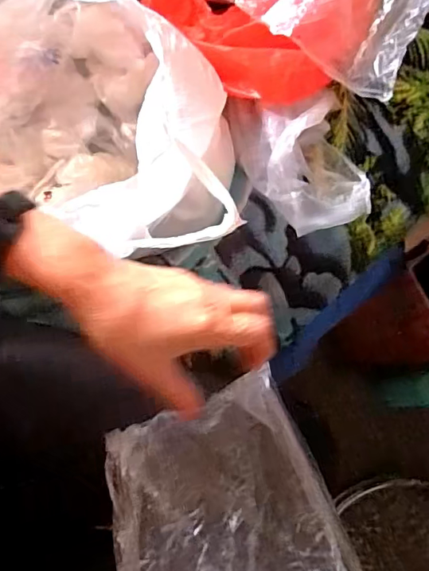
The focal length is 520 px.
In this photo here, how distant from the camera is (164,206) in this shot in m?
0.482

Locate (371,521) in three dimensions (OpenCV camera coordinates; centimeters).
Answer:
(27.3, 40.7, 96.2)

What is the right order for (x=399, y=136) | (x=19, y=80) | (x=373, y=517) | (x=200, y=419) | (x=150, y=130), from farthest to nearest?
(x=373, y=517) → (x=399, y=136) → (x=19, y=80) → (x=200, y=419) → (x=150, y=130)

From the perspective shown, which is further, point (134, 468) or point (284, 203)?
point (284, 203)

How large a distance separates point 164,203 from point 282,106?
17.3 cm

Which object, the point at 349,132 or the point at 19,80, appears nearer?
the point at 19,80

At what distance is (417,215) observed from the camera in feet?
1.960

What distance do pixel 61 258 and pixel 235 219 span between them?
0.503 ft

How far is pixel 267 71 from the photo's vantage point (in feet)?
1.704

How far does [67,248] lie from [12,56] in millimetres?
287

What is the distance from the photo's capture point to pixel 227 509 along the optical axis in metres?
0.418

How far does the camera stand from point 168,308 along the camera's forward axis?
361 mm

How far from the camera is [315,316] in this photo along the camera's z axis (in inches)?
23.78

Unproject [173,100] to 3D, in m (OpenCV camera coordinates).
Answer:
(-0.034, -0.153, 0.415)

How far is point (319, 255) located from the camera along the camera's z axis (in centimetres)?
58.3

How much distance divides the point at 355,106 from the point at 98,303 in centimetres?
41.8

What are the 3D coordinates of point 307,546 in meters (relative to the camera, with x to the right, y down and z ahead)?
(0.073, 0.203, 0.434)

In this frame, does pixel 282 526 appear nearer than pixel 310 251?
Yes

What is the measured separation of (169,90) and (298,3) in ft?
0.599

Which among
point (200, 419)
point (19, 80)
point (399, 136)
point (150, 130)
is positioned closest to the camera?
point (150, 130)

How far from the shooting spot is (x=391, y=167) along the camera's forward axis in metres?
0.582

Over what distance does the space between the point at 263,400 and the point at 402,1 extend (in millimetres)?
416

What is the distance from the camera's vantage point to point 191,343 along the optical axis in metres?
0.372
